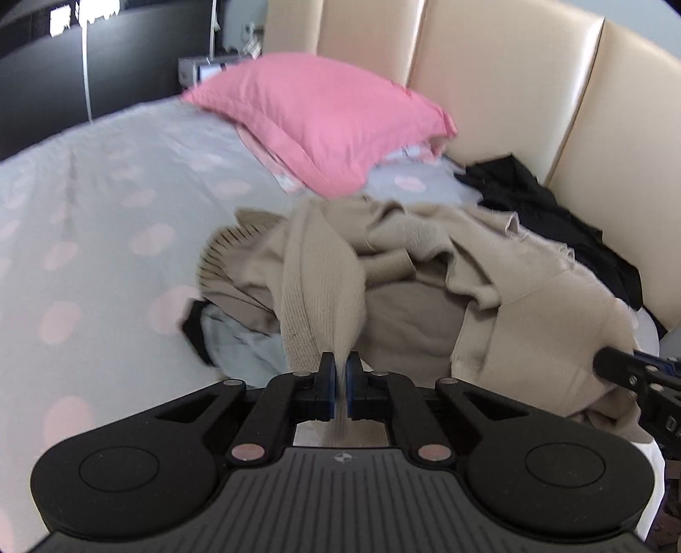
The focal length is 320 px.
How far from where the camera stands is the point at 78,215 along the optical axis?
1.373ft

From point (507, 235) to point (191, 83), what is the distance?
167.4cm

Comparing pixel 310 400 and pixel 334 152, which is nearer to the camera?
pixel 310 400

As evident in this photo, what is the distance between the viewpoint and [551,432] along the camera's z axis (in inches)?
2.27

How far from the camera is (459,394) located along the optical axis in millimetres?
84

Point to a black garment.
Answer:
(553, 221)

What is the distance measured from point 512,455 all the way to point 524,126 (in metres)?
0.768

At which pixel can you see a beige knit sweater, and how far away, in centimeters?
(532, 315), 18.5 centimeters

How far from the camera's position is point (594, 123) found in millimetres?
447

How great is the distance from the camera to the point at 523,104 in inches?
22.01

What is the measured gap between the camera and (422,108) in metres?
0.668

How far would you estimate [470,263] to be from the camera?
8.31 inches

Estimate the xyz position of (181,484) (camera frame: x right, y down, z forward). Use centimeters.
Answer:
(-3.1, 3.8, 4.6)

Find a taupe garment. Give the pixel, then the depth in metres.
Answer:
(409, 319), 0.208 metres

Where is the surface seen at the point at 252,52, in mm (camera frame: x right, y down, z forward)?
(-483, -1235, 1313)

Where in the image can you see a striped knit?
[230,251]

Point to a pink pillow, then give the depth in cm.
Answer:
(324, 119), 58.5 cm

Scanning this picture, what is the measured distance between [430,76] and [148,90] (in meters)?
1.891

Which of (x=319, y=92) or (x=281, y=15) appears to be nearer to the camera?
(x=319, y=92)

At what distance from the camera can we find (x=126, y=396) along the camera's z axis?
23.6 centimetres

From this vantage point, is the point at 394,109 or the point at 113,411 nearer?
the point at 113,411

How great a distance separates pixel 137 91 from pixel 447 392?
2.366 metres
